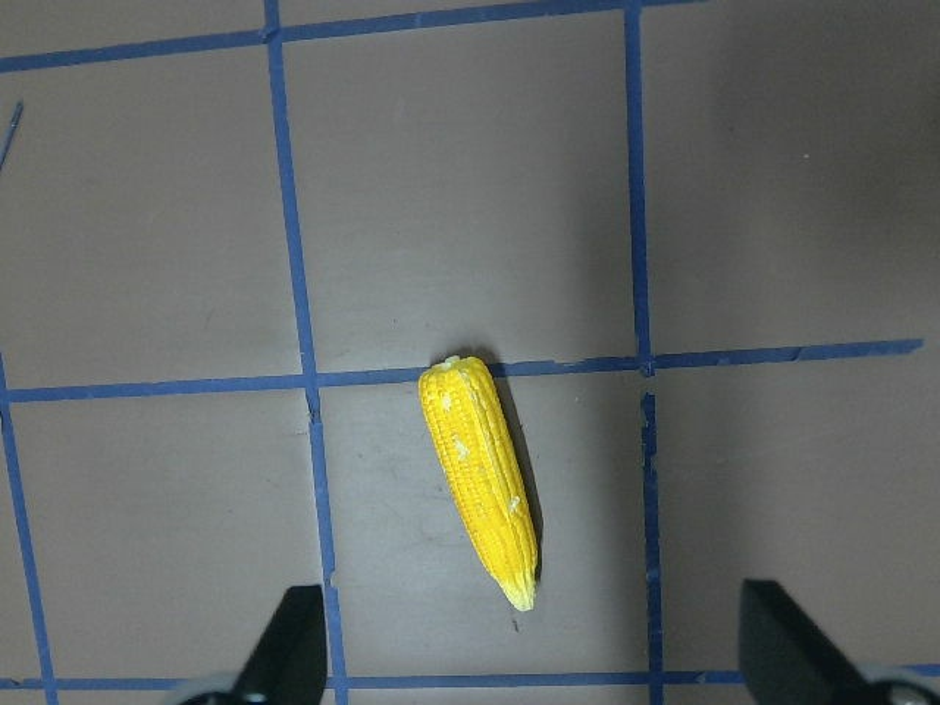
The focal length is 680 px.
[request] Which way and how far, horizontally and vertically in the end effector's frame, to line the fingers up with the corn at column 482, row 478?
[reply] left by 9 mm; down by 53 mm
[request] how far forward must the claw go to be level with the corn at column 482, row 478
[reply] ~273 mm
